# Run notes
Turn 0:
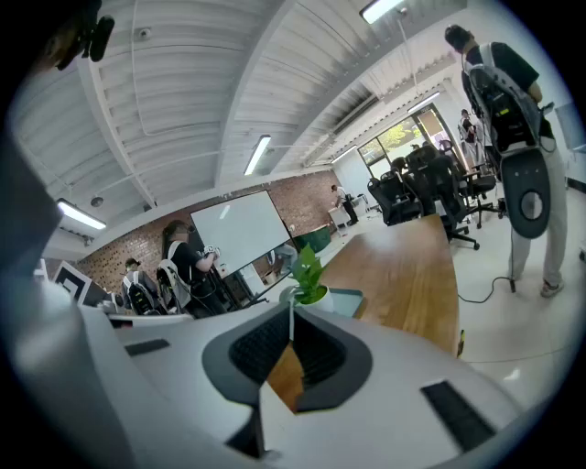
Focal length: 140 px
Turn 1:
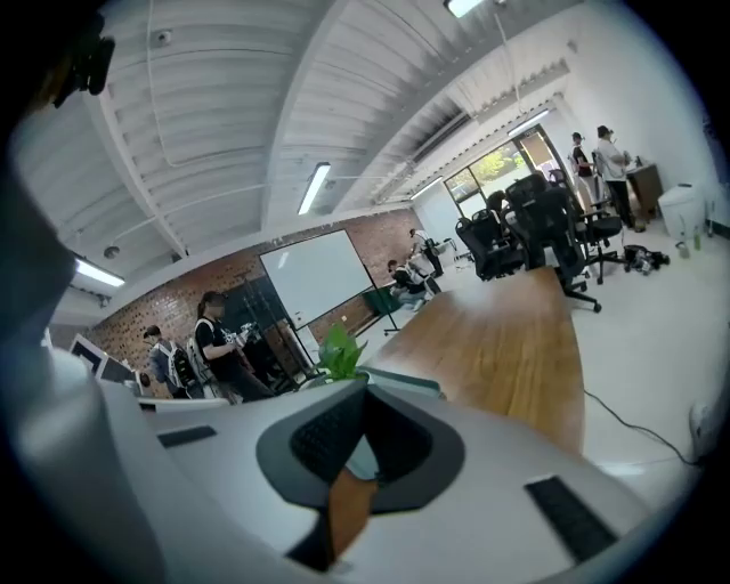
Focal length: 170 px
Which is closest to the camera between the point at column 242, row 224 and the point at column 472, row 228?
The point at column 472, row 228 is nearer the lens.
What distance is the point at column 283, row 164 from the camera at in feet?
Looks like 6.7 ft.
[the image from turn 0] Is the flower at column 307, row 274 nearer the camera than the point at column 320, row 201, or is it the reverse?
The flower at column 307, row 274 is closer to the camera.
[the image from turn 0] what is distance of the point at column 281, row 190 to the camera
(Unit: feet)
Roughly 13.6 ft from the viewpoint.
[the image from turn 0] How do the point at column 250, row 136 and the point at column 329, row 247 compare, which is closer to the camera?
The point at column 250, row 136 is closer to the camera.
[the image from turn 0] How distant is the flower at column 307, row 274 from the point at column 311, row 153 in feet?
16.5 ft or so.
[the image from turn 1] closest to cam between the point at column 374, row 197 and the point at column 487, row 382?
Should be the point at column 487, row 382.
